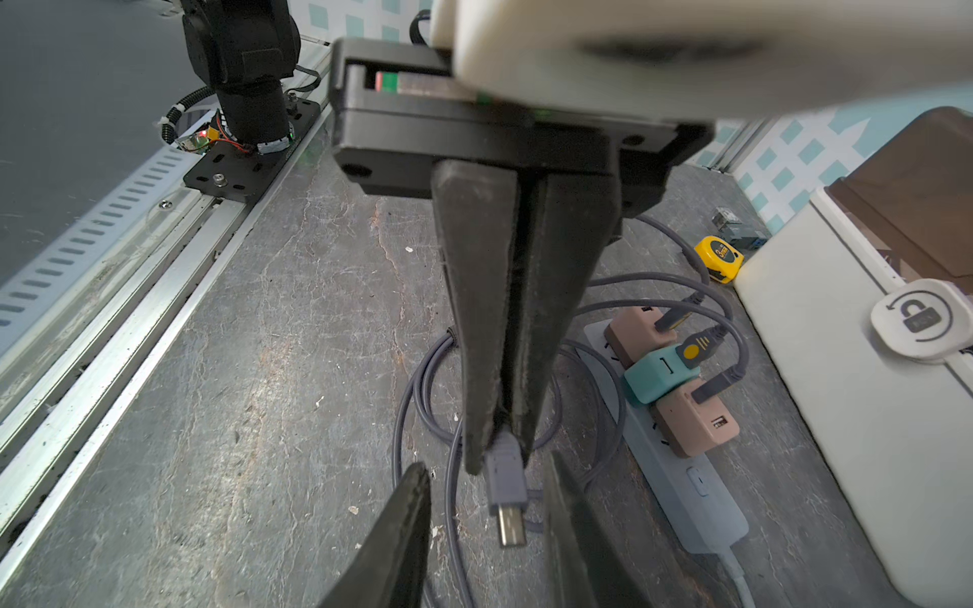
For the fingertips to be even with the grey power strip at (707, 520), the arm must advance 3.4 in.
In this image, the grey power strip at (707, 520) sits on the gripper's right.
